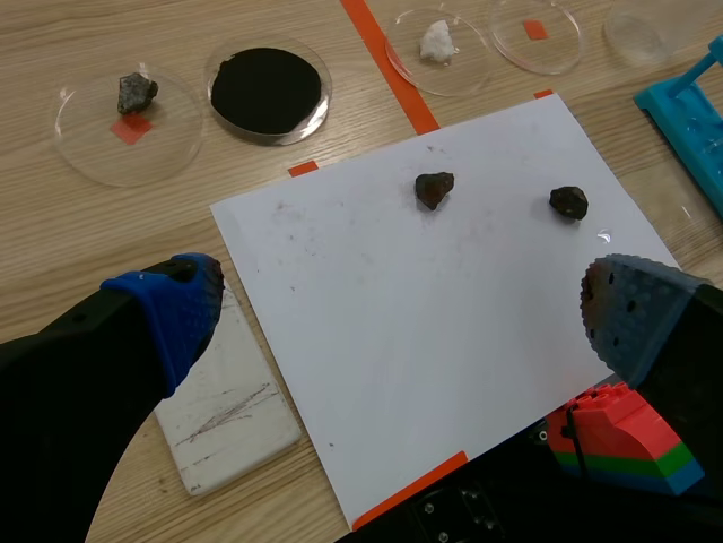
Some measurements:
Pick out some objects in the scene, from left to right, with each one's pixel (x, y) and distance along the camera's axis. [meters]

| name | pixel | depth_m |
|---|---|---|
| clear petri dish | [106, 148] | 0.285 |
| gray rock | [136, 93] | 0.282 |
| black powder | [263, 91] | 0.320 |
| clear petri dish | [315, 119] | 0.321 |
| white paper sheet | [416, 301] | 0.289 |
| dark brown rock | [429, 189] | 0.304 |
| white rock | [436, 45] | 0.351 |
| clear petri dish | [468, 69] | 0.366 |
| clear petri dish | [539, 36] | 0.396 |
| dark brown rock | [571, 203] | 0.321 |
| red toy brick | [613, 421] | 0.248 |
| clear petri dish | [632, 31] | 0.414 |
| clear plastic cup | [639, 31] | 0.415 |
| blue plastic stand | [693, 127] | 0.374 |

